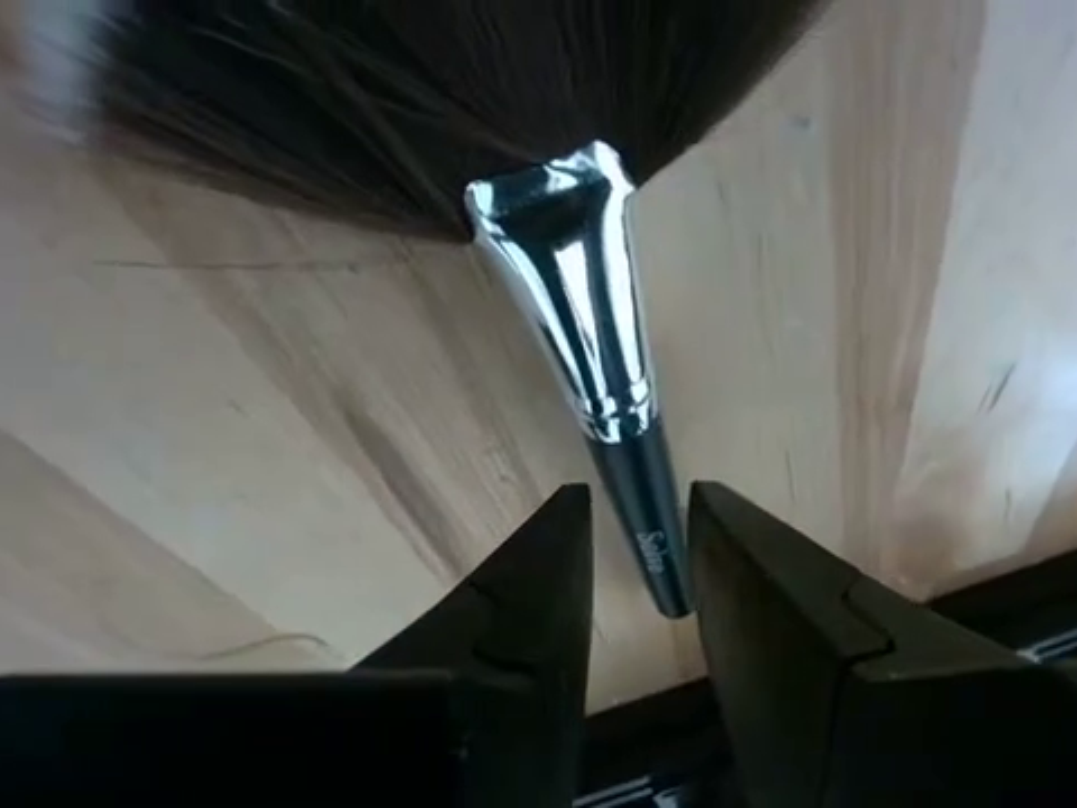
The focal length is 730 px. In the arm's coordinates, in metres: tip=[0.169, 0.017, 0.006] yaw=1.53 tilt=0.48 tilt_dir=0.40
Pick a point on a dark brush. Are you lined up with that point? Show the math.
Dark brush: pixel (595, 270)
Spot straight below the gripper: (638, 465)
Gap right in the picture ~ -0.008 m
Gap up in the picture ~ 0.039 m
Picture right, in the arm's axes = (cos(yaw), sin(yaw)) = (cos(1.53), sin(1.53)) = (0.041, 0.999)
Picture up, in the arm's axes = (-sin(yaw), cos(yaw)) = (-0.999, 0.041)
Move = gap right * picture right + gap up * picture up = -0.008 * (0.041, 0.999) + 0.039 * (-0.999, 0.041) = (-0.039, -0.006) m
New position = tip + move = (0.169, 0.017) + (-0.039, -0.006) = (0.130, 0.011) m
Distance to move = sqrt((-0.039)**2 + (-0.006)**2) = 0.039 m
Lined up (within 0.02 m)? 0.039 >= 0.02, so no
